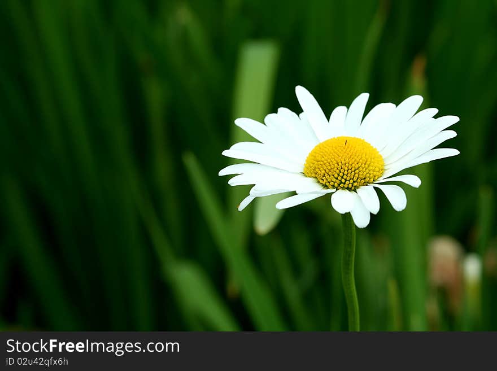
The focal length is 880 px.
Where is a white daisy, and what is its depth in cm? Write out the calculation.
Location: (339, 152)
Endpoints: (219, 173), (454, 135)
Size in pixels = √((454 - 219)² + (173 - 135)²) = 238 px
Physical size ≈ 6.1 cm
Depth = focal length · physical size / size in pixels = 880 · 6.1 / 238 = 22.6 cm
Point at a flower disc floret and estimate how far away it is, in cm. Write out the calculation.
Location: (344, 163)
Endpoints: (305, 163), (384, 163)
Size in pixels = 384 - 305 = 79 px
Physical size ≈ 2.0 cm
Depth = focal length · physical size / size in pixels = 880 · 2.0 / 79 = 22.3 cm
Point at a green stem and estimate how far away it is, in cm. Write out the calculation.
Location: (349, 272)
Endpoints: (346, 213), (353, 330)
Size in pixels = √((353 - 346)² + (330 - 213)²) = 117 px
Physical size ≈ 2.6 cm
Depth = focal length · physical size / size in pixels = 880 · 2.6 / 117 = 19.6 cm
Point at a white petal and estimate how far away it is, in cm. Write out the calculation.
Location: (265, 160)
Endpoints: (222, 151), (303, 168)
Size in pixels = √((303 - 222)² + (168 - 151)²) = 83 px
Physical size ≈ 2.1 cm
Depth = focal length · physical size / size in pixels = 880 · 2.1 / 83 = 22.3 cm
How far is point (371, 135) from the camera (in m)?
0.231
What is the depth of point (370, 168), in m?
0.226
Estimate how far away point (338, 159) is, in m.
0.224
